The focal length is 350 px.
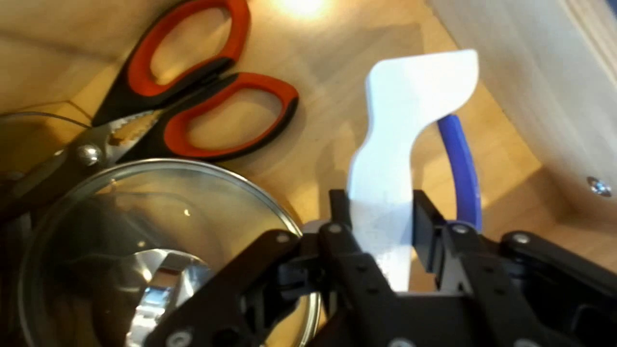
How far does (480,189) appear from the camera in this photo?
0.738ft

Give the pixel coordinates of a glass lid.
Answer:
[159, 226]

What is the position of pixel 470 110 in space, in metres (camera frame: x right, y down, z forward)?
(0.100, -0.040, 0.220)

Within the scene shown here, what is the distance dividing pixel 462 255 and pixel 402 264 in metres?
0.055

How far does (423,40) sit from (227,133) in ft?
0.444

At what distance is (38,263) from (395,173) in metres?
0.209

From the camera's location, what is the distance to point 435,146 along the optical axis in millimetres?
224

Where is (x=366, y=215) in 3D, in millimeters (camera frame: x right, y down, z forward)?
(25, 17, 153)

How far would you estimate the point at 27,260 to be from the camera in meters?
0.205

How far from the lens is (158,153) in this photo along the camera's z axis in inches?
8.41

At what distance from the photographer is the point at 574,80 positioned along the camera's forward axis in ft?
0.483

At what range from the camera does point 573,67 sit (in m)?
0.143

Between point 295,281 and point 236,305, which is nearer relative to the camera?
point 236,305

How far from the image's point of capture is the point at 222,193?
0.214 meters

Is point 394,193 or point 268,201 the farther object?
point 268,201

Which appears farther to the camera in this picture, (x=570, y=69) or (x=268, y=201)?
(x=268, y=201)

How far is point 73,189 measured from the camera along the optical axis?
0.205 metres

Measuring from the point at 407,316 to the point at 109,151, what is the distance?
8.15 inches
